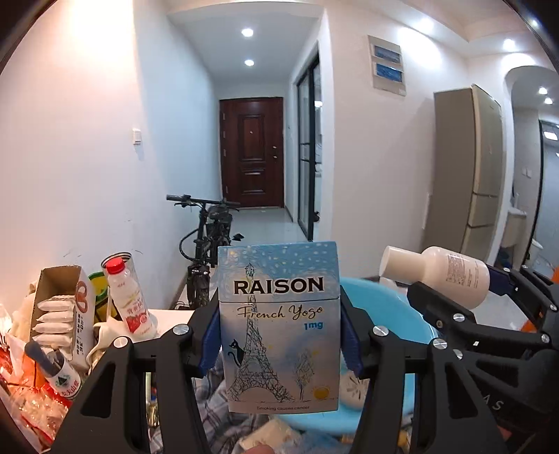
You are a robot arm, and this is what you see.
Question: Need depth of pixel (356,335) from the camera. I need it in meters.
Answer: 0.070 m

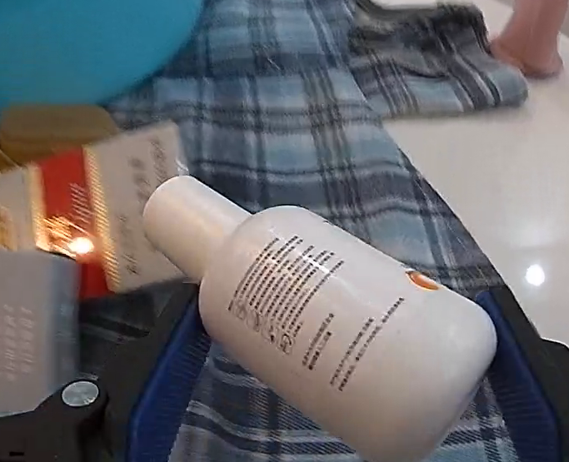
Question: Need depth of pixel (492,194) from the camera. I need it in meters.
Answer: 0.228 m

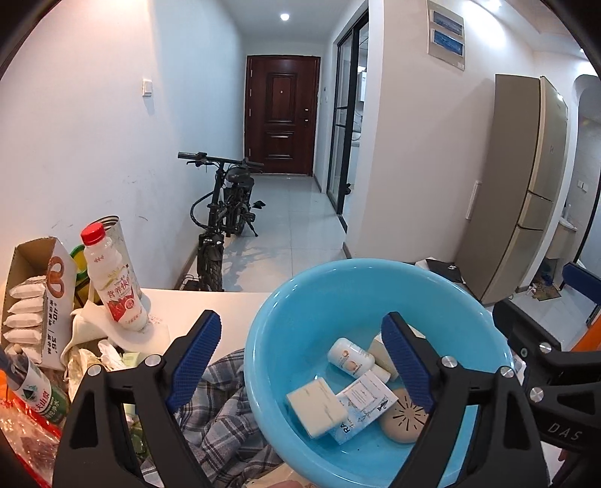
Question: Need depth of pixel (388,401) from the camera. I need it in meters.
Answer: 0.203 m

